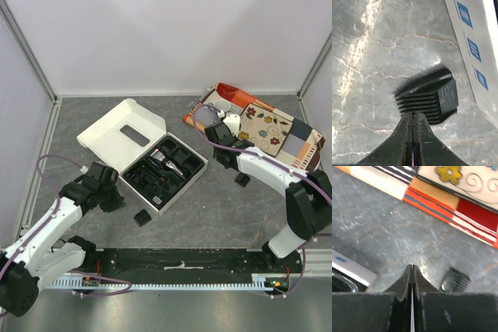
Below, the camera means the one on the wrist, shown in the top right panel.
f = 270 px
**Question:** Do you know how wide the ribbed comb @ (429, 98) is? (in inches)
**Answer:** approximately 2.2 in

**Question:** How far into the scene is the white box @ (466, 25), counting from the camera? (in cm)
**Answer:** approximately 18.1 cm

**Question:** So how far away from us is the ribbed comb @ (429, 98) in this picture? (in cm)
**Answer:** approximately 22.4 cm

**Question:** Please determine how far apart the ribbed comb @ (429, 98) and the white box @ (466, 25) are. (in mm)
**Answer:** approximately 71 mm

